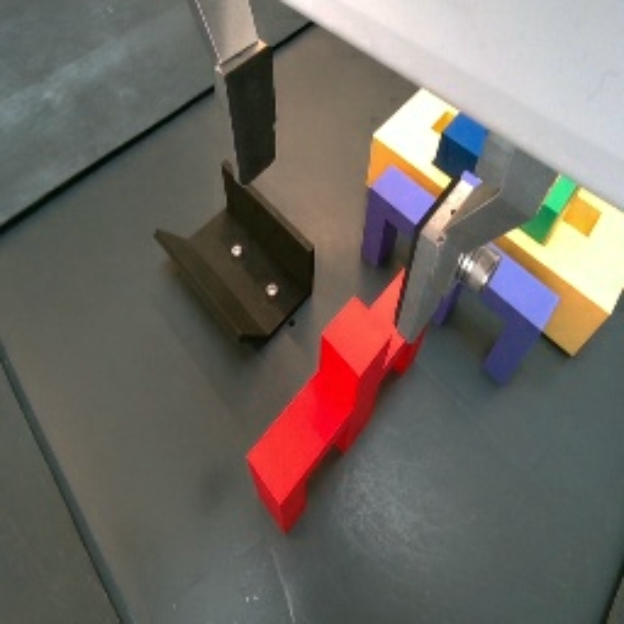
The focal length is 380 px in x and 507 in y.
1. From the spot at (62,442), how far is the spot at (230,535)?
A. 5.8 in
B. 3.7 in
A.
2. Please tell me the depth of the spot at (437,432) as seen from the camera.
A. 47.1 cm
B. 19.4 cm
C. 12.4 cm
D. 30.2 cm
D.
